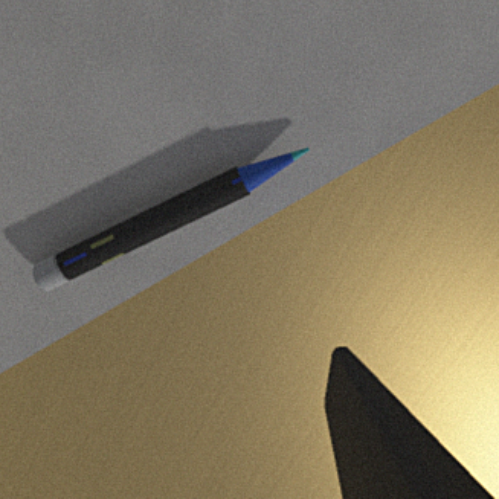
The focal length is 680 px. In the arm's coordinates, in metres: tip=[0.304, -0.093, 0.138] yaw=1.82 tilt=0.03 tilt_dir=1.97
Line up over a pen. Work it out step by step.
Pen: at (157, 222)
Where the gripper would land: (101, 123)
Gap right in the picture ≈ 0.017 m
Gap up in the picture ≈ -0.029 m
Picture right, in the arm's axes = (cos(yaw), sin(yaw)) = (cos(1.82), sin(1.82)) = (-0.247, 0.969)
Picture up, in the arm's axes = (-sin(yaw), cos(yaw)) = (-0.969, -0.247)
Move = gap right × picture right + gap up × picture up = 0.017 × (-0.247, 0.969) + (-0.029) × (-0.969, -0.247) = (0.024, 0.024) m
New position = tip + move = (0.304, -0.093) + (0.024, 0.024) = (0.328, -0.069) m
Distance to move = √(0.024² + 0.024²) = 0.034 m
Already lined up (within 0.02 m)? 0.034 ≥ 0.02, so no
